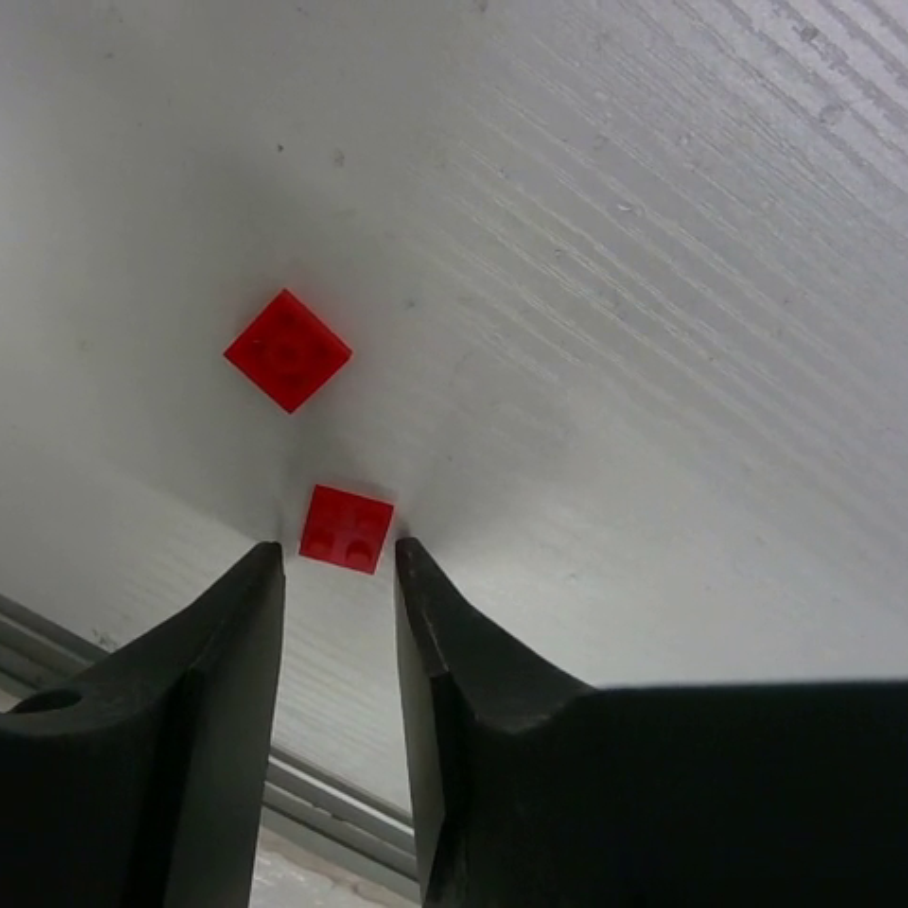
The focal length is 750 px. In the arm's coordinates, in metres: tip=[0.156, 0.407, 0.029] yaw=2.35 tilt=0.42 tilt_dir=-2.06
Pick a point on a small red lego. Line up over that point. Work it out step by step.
Small red lego: at (288, 350)
Spot straight below the gripper: (339, 553)
Offset right in the picture ≈ -0.007 m
Offset up in the picture ≈ 0.043 m
Picture right, in the arm's axes = (cos(yaw), sin(yaw)) = (cos(2.35), sin(2.35)) = (-0.703, 0.711)
Picture up, in the arm's axes = (-sin(yaw), cos(yaw)) = (-0.711, -0.703)
Move = offset right × picture right + offset up × picture up = -0.007 × (-0.703, 0.711) + 0.043 × (-0.711, -0.703) = (-0.026, -0.035) m
Target = tip + move = (0.156, 0.407) + (-0.026, -0.035) = (0.130, 0.372) m
Distance to move = √((-0.026)² + (-0.035)²) = 0.044 m
Lined up before moving (within 0.02 m)? 0.044 ≥ 0.02, so no
